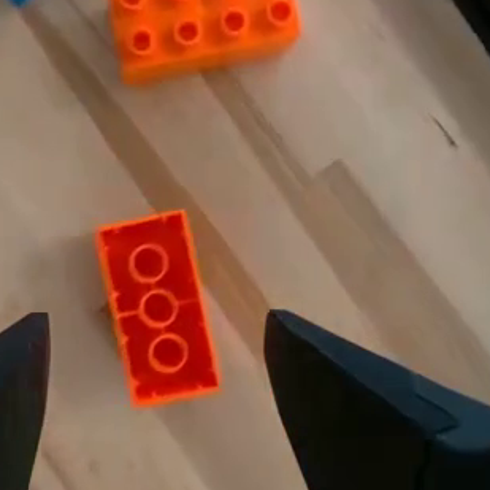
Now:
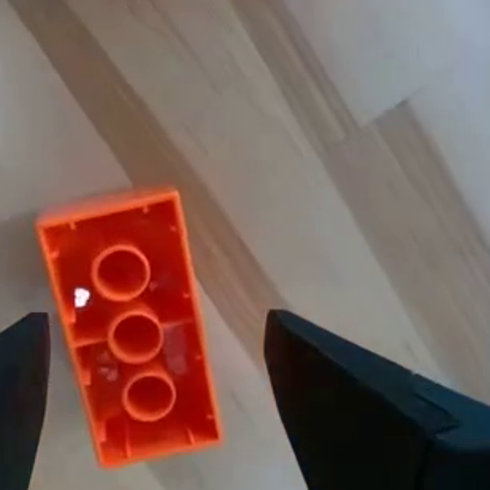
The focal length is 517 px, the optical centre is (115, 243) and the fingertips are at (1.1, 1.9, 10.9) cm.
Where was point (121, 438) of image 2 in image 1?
[149, 384]
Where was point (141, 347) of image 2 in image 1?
[161, 317]
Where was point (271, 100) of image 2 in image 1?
[248, 160]
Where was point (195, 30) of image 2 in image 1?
[197, 119]
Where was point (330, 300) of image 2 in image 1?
[300, 298]
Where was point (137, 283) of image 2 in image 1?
[158, 271]
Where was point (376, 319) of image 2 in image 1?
[336, 313]
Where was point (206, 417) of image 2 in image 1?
[208, 370]
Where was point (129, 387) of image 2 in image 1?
[154, 346]
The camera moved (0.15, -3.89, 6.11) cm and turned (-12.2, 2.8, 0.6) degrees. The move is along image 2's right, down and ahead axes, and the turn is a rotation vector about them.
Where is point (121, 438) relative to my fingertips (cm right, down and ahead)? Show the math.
Same point in image 1: (149, 384)
Lens distortion: small
With the camera's turn undone = (149, 384) rotated by (12.2, -2.8, -0.6) degrees = (124, 270)
Parallax in y = 270 - 438 = -168 px
Pixels from centre = 270 - 243 = 27 px
Depth = (focal length * move down - pixels from centre * move ahead) / parallax = (517 * (-3.89) - 27 * 6.11) / (-168) = (-2011.13 - 164.97) / (-168) = -2176.1 / (-168) = 13.0 cm
Right of the camera = (x - centre x) * depth / focal length = (121 - 115) * 13.0 / 517 = 0.2 cm
Down from the camera = (y - centre y) * depth / focal length = (438 - 243) * 13.0 / 517 = 4.9 cm
From the fingertips = (right, down, depth) - fingertips = (0.2, 4.9, 13.0) - (1.1, 1.9, 10.9) = (-0.9, 3.0, 2.1) cm
If I closed now, would that point be between the fingertips? no
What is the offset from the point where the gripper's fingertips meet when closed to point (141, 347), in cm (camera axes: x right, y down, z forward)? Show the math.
Same point in image 1: (161, 317)
Lens distortion: small
With the camera's turn undone = (161, 317) rotated by (12.2, -2.8, -0.6) degrees = (135, 206)
Parallax in y = 206 - 347 = -141 px
Pixels from centre = 206 - 243 = -37 px
Depth = (focal length * move down - pixels from centre * move ahead) / parallax = (517 * (-3.89) - (-37) * 6.11) / (-141) = (-2011.13 - (-226.07)) / (-141) = -1785.06 / (-141) = 12.7 cm
Right of the camera = (x - centre x) * depth / focal length = (141 - 115) * 12.7 / 517 = 0.6 cm
Down from the camera = (y - centre y) * depth / focal length = (347 - 243) * 12.7 / 517 = 2.6 cm
From the fingertips = (right, down, depth) - fingertips = (0.6, 2.6, 12.7) - (1.1, 1.9, 10.9) = (-0.5, 0.7, 1.8) cm
If I closed now, would that point be between the fingertips? maybe
